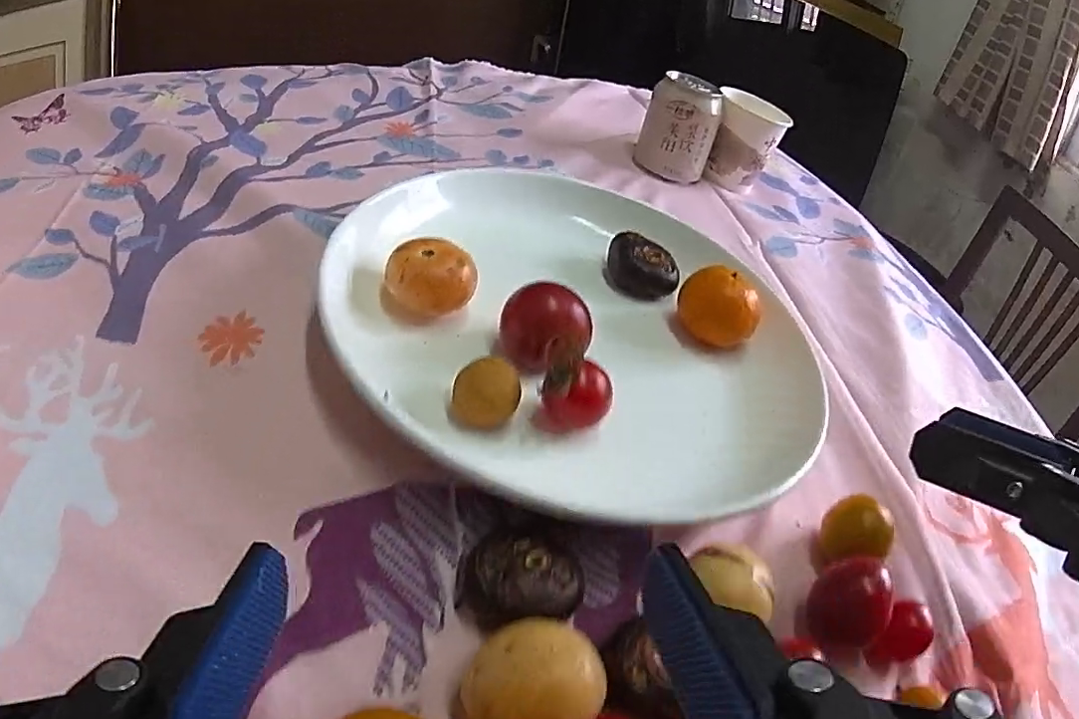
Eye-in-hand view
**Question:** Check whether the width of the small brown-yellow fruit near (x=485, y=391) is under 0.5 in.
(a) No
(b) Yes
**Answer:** (a)

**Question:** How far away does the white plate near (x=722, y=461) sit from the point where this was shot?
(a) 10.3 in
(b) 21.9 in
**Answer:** (a)

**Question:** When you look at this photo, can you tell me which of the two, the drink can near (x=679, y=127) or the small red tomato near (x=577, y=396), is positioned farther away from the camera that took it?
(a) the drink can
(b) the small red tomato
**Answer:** (a)

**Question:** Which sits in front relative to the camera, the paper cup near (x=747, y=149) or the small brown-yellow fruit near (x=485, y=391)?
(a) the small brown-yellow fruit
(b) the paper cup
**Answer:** (a)

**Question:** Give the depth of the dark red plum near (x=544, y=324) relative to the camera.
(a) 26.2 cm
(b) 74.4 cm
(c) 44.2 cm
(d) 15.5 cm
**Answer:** (a)

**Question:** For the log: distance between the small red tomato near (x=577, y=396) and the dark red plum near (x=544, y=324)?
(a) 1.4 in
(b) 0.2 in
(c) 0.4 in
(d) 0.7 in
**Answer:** (a)

